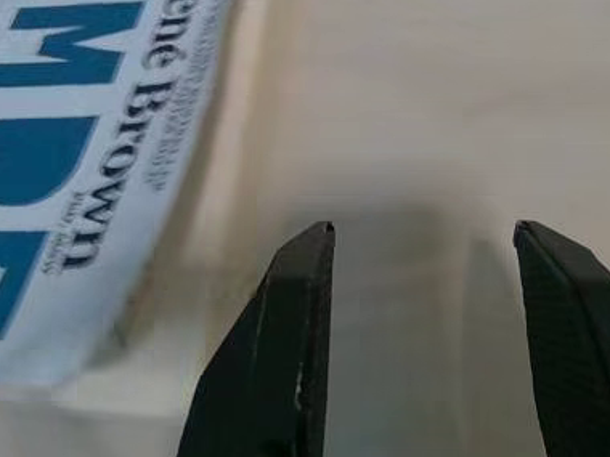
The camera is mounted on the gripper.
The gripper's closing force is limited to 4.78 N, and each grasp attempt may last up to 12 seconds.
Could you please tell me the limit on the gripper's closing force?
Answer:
The gripper's closing force is limited to 4.78 N.
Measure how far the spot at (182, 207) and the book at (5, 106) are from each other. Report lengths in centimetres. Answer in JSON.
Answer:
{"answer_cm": 5.9}
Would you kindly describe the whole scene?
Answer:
A pale, smooth surface fills most of the view, with two black gripper fingers reaching in from the bottom. At the upper left lies a book with a white cover, large blue letters and the name Brown in dark print. The image is slightly blurry.
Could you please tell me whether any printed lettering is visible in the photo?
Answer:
Yes, there is printed lettering visible in the photo.
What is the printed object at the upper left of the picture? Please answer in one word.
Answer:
Book
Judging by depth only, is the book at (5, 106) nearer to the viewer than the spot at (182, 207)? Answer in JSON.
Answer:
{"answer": false}
